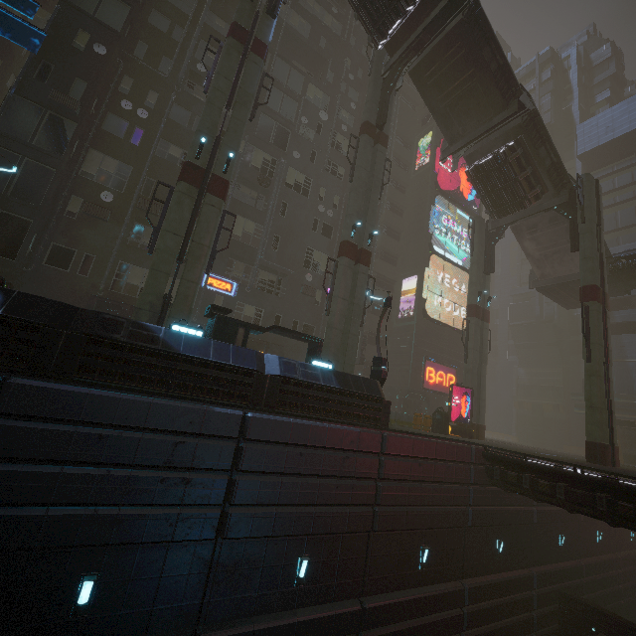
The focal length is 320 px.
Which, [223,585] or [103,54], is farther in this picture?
[103,54]

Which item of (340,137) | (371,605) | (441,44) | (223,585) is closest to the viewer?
(223,585)

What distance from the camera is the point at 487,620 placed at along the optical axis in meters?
14.8

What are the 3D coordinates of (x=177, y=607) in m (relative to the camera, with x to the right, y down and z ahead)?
(-3.87, 7.97, 8.75)

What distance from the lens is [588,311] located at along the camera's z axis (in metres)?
18.7

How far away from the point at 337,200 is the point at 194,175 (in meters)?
15.9

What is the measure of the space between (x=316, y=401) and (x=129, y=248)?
15.1m

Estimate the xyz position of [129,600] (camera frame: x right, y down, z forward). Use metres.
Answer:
(-4.88, 7.32, 8.23)

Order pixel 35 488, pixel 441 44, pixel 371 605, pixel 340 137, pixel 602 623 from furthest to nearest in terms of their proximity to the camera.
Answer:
pixel 340 137 → pixel 441 44 → pixel 602 623 → pixel 371 605 → pixel 35 488

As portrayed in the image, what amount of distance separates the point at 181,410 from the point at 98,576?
14.0ft

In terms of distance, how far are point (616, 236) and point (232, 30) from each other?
152 ft

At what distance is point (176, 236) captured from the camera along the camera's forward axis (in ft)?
45.9

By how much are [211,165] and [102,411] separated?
12.5 metres

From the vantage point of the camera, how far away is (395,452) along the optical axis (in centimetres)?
1322

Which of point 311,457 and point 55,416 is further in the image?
point 311,457

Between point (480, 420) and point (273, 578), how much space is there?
62.0ft

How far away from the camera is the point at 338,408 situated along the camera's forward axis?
1270cm

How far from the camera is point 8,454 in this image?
727 centimetres

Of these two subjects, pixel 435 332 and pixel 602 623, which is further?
pixel 435 332

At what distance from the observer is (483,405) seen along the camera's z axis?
2392 centimetres

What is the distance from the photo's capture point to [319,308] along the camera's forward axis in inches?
1008

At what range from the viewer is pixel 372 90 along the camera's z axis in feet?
72.4

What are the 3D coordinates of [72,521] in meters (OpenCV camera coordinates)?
(-5.95, 4.92, 7.69)
